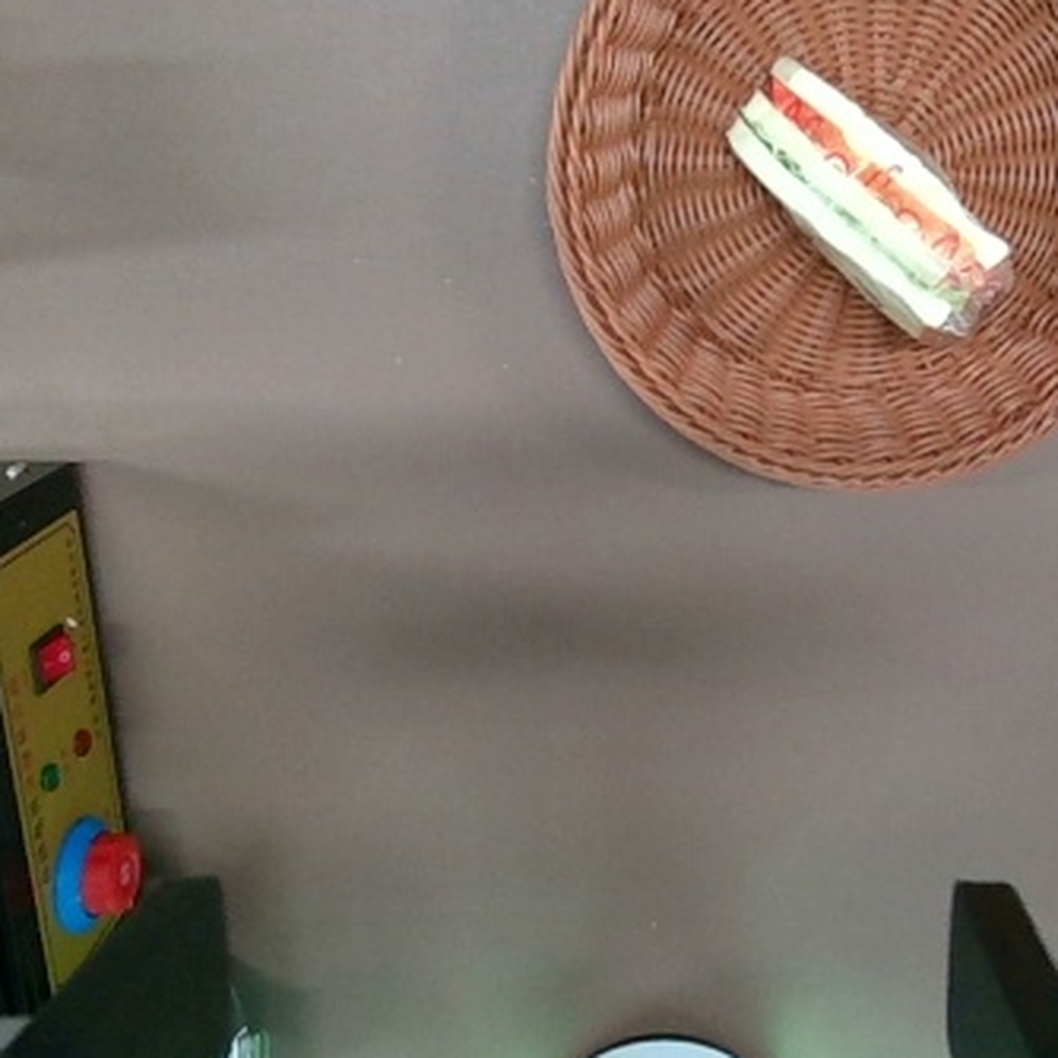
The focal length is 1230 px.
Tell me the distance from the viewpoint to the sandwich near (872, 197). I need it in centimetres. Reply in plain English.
The sandwich near (872, 197) is at a depth of 51.4cm.

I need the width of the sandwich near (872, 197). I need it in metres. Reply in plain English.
The sandwich near (872, 197) is approximately 0.052m in width.

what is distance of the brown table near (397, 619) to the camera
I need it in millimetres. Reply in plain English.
From where the picture was taken, the brown table near (397, 619) is about 661mm away.

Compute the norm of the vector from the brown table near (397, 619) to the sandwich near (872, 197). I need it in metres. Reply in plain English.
A straight line from the brown table near (397, 619) to the sandwich near (872, 197) would be 0.335m long.

